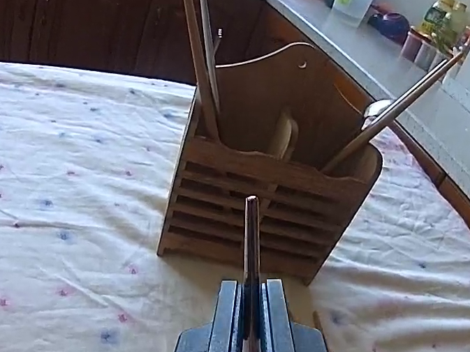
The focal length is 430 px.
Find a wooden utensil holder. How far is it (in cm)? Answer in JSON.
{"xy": [307, 208], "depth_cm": 33.0}
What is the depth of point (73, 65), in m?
1.283
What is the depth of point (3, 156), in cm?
37.5
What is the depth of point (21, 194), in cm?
34.6
